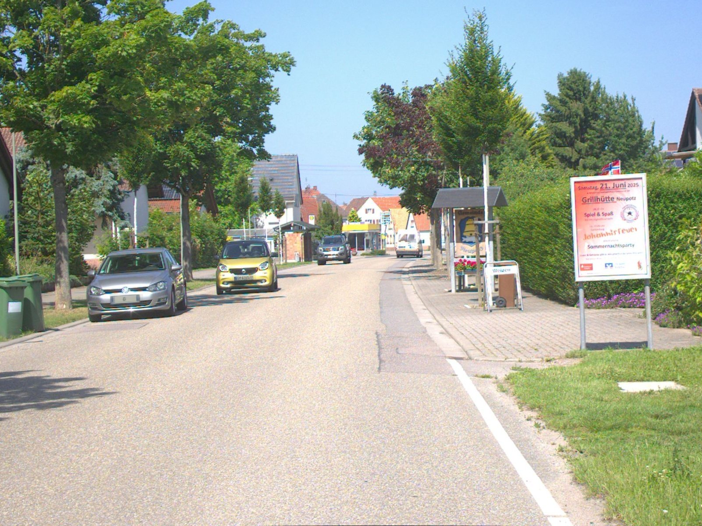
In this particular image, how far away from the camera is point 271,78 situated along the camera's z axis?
182ft

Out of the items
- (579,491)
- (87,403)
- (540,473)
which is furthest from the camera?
(87,403)

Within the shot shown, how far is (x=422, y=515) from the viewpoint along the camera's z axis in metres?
8.37

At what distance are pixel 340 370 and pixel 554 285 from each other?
55.0 feet

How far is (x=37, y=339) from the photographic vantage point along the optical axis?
2564 centimetres

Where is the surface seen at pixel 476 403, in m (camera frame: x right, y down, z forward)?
(1.16, 1.29, 13.89)

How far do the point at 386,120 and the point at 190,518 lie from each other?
54175 millimetres

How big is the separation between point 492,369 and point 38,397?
5.29 m

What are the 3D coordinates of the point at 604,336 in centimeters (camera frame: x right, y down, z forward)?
(360, 104, 2128)

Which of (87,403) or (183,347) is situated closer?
(87,403)

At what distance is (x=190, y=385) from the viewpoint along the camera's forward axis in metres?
15.6

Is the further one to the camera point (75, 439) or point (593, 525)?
point (75, 439)

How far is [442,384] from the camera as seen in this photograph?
51.4 feet

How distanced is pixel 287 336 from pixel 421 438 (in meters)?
11.6

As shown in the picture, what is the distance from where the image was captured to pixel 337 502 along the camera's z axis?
8.76 meters

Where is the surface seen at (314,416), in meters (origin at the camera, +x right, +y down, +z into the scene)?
(-0.31, 1.31, 12.92)

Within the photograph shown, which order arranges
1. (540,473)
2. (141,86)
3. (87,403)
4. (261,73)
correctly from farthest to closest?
(261,73), (141,86), (87,403), (540,473)

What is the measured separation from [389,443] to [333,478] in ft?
5.72

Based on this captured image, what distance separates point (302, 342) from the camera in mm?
21621

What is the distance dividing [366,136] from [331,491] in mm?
52552

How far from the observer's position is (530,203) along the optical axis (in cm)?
3737

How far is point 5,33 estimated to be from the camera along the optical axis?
113ft

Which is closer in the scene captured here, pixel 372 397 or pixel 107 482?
pixel 107 482
